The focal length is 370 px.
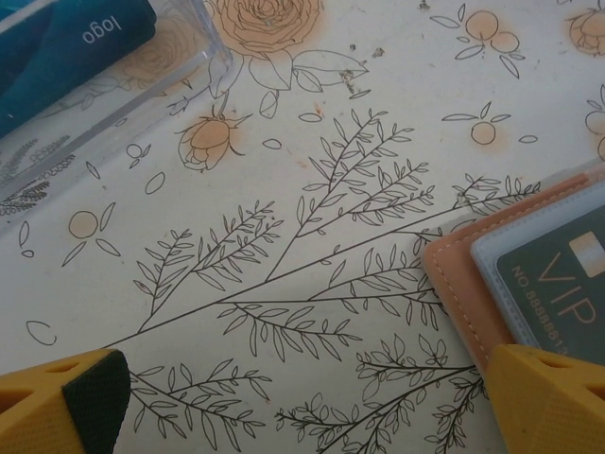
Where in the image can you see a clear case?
(105,66)

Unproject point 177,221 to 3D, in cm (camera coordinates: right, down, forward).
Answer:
(-3.8, -0.2, 11.7)

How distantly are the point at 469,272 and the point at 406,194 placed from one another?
30 mm

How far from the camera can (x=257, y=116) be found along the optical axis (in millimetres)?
125

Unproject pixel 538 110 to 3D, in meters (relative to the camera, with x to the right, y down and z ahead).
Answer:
(0.081, -0.039, 0.124)

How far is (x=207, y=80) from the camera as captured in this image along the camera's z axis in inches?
5.02

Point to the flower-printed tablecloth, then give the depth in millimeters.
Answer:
(312, 189), 119 millimeters

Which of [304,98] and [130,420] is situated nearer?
[130,420]

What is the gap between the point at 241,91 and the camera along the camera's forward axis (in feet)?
0.417

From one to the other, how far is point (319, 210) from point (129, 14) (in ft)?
0.283

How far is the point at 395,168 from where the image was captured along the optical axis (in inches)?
4.72

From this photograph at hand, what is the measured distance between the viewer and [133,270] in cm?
11.4

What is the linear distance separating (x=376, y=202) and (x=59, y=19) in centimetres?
10.8

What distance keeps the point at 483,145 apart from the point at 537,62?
1.50 inches

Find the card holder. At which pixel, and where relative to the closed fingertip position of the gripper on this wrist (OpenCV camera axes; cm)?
[457,285], offset (4.4, -1.8, 1.4)

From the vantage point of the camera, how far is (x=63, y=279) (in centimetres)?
11.3

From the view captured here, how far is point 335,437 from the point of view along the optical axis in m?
0.102

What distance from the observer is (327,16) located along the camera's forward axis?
0.134m

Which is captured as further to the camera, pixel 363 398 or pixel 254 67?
pixel 254 67
